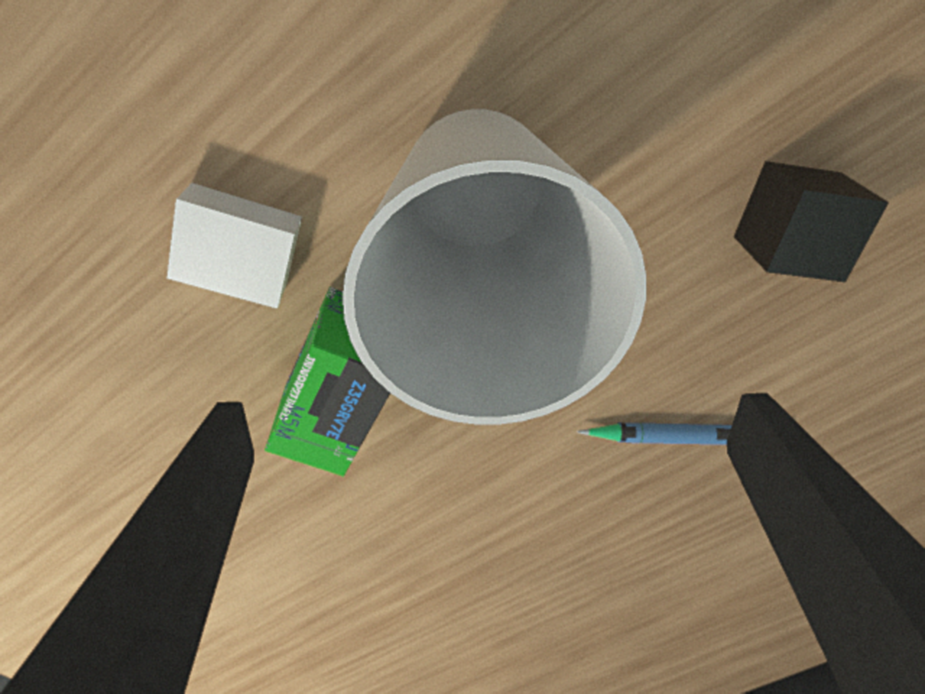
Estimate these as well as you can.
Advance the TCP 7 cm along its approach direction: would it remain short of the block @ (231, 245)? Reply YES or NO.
YES

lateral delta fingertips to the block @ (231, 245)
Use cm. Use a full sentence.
Measured left/right from the fingertips, the block @ (231, 245) sits 9.7 cm left.

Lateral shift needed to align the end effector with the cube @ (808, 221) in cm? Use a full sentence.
The off-center distance of the cube @ (808, 221) from the gripper centerline is 13.2 cm right.

